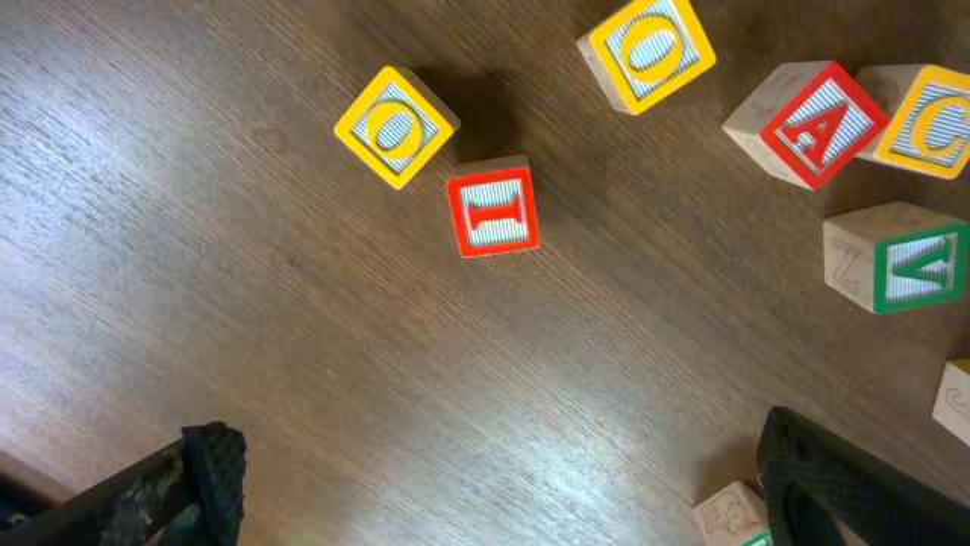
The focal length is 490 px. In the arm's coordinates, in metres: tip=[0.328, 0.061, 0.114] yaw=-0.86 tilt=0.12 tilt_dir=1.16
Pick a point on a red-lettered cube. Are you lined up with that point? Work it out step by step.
Red-lettered cube: at (807, 122)
Spot straight below the gripper: (499, 254)
Error right in the picture ≈ 0.099 m
Error up in the picture ≈ 0.058 m
Picture right, in the arm's axes = (cos(yaw), sin(yaw)) = (cos(-0.86), sin(-0.86)) = (0.652, -0.758)
Picture up, in the arm's axes = (-sin(yaw), cos(yaw)) = (0.758, 0.652)
Move = error right × picture right + error up × picture up = 0.099 × (0.652, -0.758) + 0.058 × (0.758, 0.652) = (0.109, -0.037) m
Goal = tip + move = (0.328, 0.061) + (0.109, -0.037) = (0.437, 0.024) m
Length of the move = √(0.109² + (-0.037)²) = 0.115 m
Lined up (within 0.02 m)? 0.115 ≥ 0.02, so no
